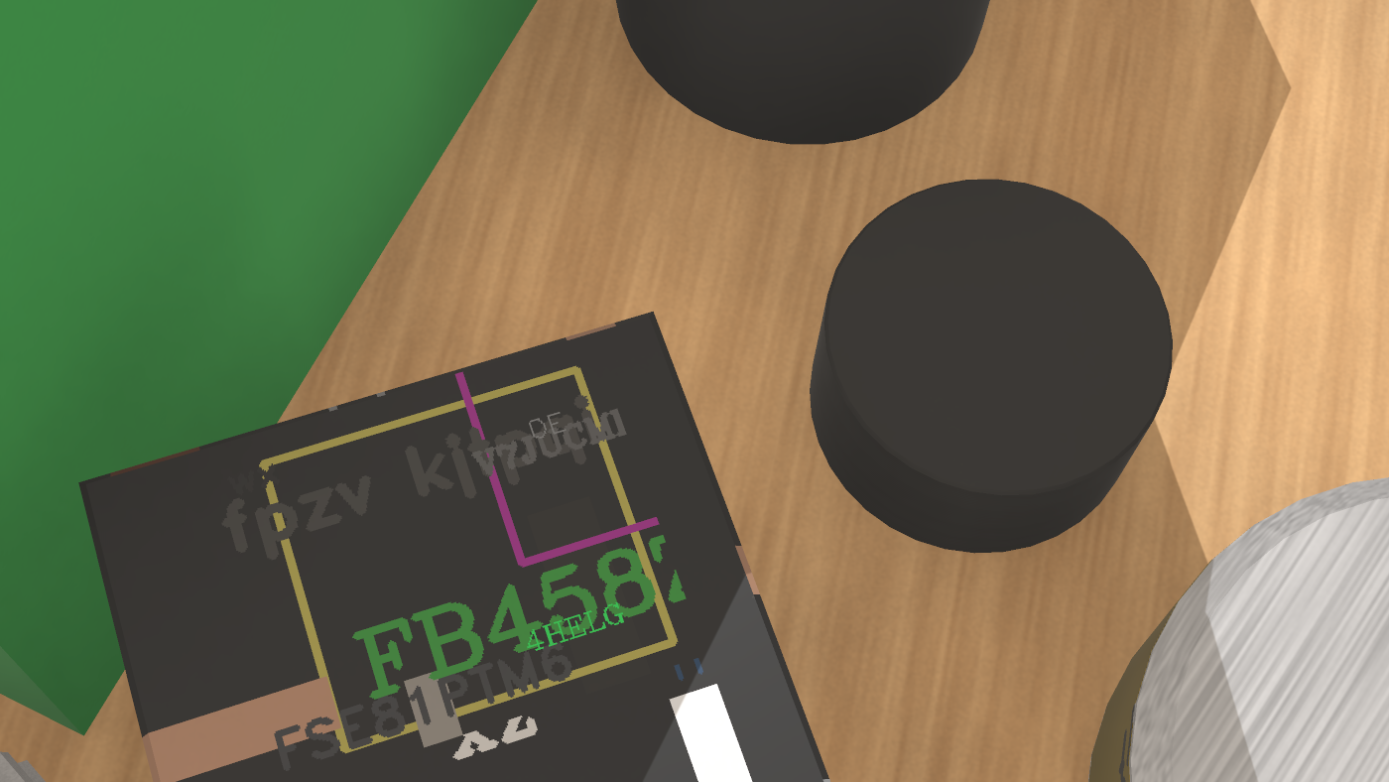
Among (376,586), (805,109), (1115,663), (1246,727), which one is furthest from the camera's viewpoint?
(805,109)

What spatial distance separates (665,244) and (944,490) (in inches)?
2.51

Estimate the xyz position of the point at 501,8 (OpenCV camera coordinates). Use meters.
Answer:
(-0.029, -0.058, 0.317)

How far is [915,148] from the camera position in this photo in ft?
1.061

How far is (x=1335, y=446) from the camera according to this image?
12.04 inches

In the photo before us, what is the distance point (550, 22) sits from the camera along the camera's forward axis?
0.330 m

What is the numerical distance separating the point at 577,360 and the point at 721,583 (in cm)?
3.0

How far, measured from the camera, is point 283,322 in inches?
11.25

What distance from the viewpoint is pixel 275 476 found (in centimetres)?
22.2

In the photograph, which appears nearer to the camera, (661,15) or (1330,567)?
(1330,567)

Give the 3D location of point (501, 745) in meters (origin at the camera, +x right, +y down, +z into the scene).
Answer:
(-0.020, 0.036, 0.211)

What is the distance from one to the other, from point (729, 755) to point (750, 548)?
0.086 meters

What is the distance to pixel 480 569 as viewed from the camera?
0.219m

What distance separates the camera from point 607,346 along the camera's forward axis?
230 millimetres

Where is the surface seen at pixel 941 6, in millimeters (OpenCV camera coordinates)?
(35, -55, 298)

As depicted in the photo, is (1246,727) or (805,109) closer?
(1246,727)

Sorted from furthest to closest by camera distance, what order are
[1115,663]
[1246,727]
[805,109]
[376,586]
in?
[805,109], [1115,663], [1246,727], [376,586]

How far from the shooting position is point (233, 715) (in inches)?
8.34

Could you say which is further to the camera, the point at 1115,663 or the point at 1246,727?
the point at 1115,663

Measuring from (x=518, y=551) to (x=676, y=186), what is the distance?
0.366ft

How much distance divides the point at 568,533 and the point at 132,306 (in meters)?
0.059

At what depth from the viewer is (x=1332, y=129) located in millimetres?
328

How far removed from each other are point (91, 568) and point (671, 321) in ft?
0.307
